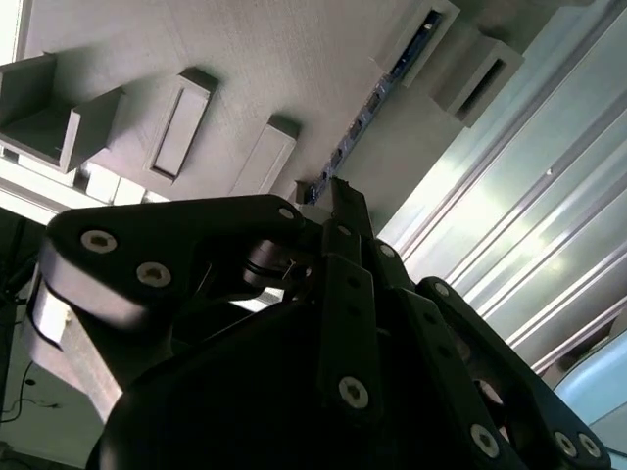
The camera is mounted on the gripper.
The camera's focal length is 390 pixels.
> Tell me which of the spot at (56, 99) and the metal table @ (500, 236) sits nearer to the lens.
The spot at (56, 99) is closer.
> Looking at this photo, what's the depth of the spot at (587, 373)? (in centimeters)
Close to 25.4 centimeters.
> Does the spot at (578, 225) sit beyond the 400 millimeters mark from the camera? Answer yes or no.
no
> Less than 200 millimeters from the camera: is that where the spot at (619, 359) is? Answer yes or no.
no
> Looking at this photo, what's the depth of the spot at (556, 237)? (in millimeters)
Around 244 millimeters.
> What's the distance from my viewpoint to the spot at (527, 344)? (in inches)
Around 11.6 inches.
